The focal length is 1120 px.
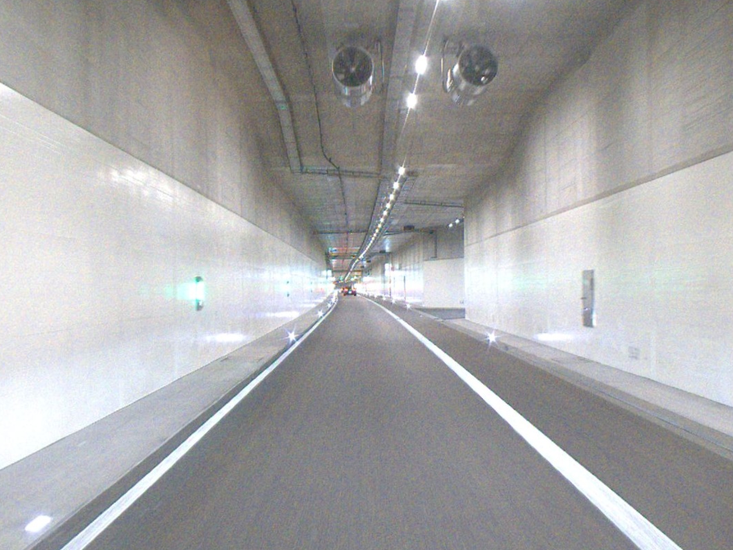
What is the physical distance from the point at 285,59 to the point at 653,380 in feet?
34.8

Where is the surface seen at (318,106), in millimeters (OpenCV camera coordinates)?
(-1252, -4157, 28975)

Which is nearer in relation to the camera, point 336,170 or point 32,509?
point 32,509

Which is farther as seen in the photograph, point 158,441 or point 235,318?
point 235,318

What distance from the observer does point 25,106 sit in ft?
32.4

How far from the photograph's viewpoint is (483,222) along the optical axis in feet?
136

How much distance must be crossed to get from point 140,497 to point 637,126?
12551 mm

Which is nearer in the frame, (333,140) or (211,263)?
(211,263)

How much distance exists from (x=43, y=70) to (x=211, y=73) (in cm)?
1211

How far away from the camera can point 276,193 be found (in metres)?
39.7

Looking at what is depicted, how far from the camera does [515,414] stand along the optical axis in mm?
13043

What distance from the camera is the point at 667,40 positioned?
649 inches

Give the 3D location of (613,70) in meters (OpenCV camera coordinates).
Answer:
(4.43, -3.49, 19.95)

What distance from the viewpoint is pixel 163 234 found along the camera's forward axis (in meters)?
16.4

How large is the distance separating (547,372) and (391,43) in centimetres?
707

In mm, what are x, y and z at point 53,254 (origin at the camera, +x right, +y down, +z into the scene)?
(-2953, -183, 10609)

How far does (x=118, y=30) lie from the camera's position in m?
13.9

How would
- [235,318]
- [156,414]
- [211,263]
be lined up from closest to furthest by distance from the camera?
[156,414], [211,263], [235,318]

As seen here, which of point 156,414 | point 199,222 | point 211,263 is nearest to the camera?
point 156,414

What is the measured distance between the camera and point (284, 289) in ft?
141

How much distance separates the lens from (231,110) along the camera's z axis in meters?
25.6

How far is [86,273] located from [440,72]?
1484cm

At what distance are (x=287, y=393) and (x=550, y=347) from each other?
10904 mm
